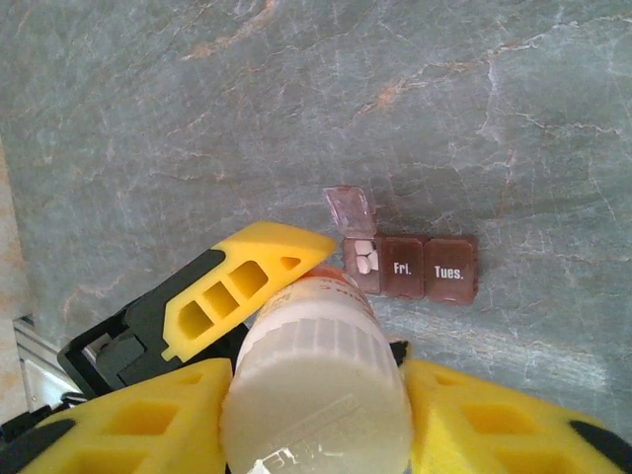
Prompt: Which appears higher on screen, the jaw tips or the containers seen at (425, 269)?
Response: the containers seen at (425, 269)

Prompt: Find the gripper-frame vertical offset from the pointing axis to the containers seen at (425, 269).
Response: down 0.049 m

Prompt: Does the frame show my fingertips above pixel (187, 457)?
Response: yes

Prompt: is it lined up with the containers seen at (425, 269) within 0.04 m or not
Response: no

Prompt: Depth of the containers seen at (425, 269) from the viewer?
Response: 0.234 m

